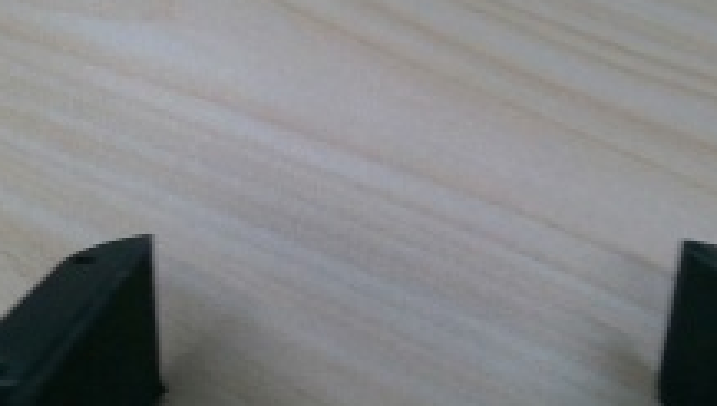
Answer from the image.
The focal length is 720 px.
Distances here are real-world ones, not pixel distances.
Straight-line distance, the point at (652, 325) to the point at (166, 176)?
About 83 mm.

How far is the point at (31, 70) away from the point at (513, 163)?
About 91 mm.

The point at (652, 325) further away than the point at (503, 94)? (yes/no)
No.

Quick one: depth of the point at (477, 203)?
About 122 mm.

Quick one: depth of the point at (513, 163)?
About 126 mm.

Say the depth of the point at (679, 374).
About 100 mm.

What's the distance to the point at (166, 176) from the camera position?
About 123 mm.

